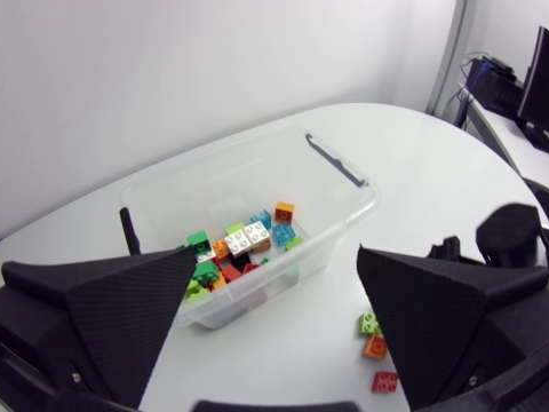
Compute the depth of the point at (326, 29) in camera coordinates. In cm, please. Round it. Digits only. 58
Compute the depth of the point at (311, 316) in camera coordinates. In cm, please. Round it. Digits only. 37
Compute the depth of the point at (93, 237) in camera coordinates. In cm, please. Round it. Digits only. 44
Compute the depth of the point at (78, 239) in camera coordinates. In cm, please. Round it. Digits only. 43
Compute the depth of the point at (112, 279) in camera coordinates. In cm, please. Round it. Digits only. 5
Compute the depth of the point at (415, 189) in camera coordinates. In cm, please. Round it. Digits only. 54
